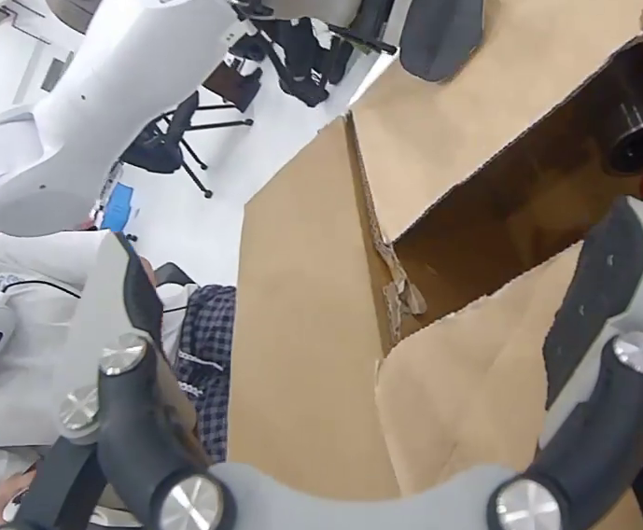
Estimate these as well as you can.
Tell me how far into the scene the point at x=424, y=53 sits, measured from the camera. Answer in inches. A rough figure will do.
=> 9 inches
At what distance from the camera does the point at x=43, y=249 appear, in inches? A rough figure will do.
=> 35 inches
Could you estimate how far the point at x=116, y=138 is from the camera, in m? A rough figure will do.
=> 0.43 meters
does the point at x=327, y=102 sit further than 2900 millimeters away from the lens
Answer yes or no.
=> no
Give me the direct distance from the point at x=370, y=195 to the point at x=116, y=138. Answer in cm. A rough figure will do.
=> 29 centimeters
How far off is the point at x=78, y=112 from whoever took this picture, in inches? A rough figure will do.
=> 16 inches
